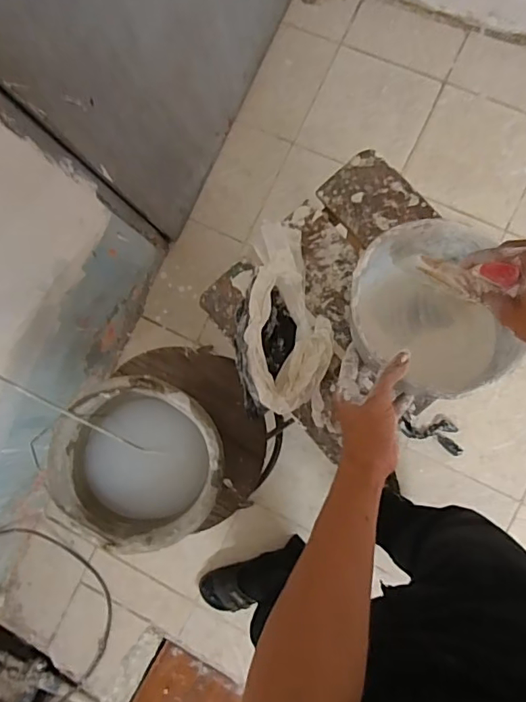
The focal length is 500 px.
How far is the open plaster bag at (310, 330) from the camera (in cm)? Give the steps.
Endpoints: (299, 230), (282, 415)
Real size ≈ 21.6 cm
Apparent size = √((299 - 282)² + (415 - 230)²) = 186 px
Distance = focal length × real size / apparent size = 500 × 21.6 / 186 = 58.1 cm
